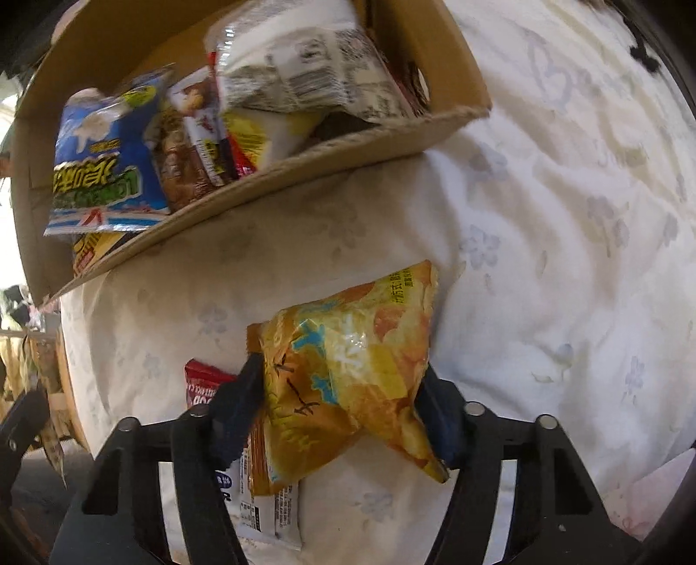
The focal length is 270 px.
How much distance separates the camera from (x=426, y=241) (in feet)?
0.385

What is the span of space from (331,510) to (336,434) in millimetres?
78

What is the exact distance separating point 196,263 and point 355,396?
0.132 metres

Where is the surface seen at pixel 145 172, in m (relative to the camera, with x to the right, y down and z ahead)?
(-0.106, -0.064, 0.110)

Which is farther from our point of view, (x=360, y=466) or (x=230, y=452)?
(x=360, y=466)

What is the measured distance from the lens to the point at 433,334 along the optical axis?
0.112m

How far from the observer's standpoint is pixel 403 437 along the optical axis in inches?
2.95

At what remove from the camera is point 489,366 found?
0.104m

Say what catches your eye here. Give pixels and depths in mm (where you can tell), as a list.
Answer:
- yellow chip bag (348, 347): 82 mm
- red packet (203, 383): 136 mm
- white wrapper (264, 500)

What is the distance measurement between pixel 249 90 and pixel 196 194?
0.251 ft

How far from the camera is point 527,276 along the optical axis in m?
0.101

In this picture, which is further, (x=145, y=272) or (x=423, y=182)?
(x=145, y=272)

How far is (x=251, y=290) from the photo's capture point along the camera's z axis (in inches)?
5.62

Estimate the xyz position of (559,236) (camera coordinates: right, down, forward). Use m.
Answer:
(0.108, -0.026, 0.095)

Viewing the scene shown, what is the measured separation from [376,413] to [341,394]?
13 millimetres

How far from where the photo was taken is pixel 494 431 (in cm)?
6.0

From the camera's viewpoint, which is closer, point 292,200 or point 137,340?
point 292,200

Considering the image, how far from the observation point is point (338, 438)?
87 millimetres
